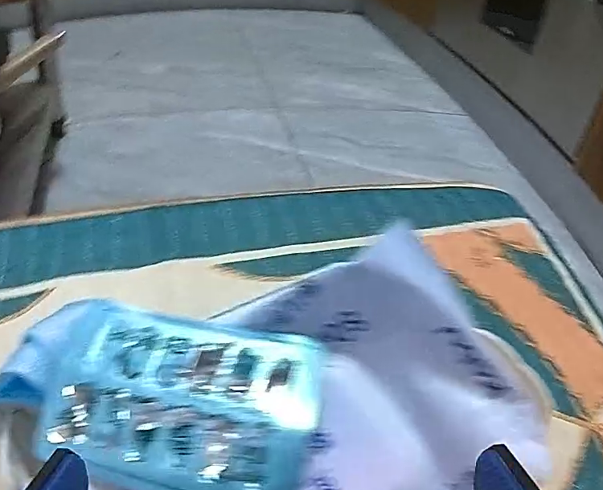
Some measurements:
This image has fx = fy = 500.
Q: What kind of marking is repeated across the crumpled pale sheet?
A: Dark blue printed marks
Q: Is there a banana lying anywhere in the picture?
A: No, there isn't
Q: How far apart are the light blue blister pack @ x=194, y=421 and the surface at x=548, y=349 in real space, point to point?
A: As the crow flies, the light blue blister pack @ x=194, y=421 to the surface at x=548, y=349 is 8.9 inches.
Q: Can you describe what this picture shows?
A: A shiny light blue blister pack and a crumpled pale sheet with dark markings lie on a green, cream and orange patterned surface, with a grey tiled floor beyond.
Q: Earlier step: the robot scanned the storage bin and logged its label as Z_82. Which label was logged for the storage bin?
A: The storage bin's label was logged as Z_82.
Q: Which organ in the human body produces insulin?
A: The pancreas
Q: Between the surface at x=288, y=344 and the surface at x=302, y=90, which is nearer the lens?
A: Between the surface at x=288, y=344 and the surface at x=302, y=90, the nearer to the camera turns out to be the surface at x=288, y=344.
